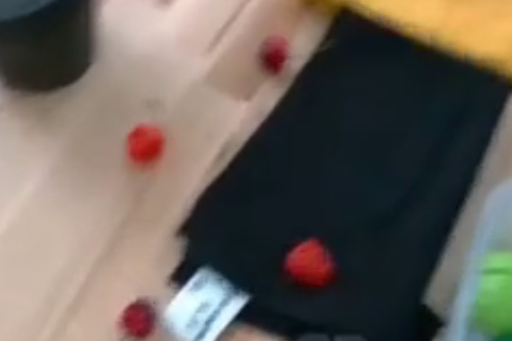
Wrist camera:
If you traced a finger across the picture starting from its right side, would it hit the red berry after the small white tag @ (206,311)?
no
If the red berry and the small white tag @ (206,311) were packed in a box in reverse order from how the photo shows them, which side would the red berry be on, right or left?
left
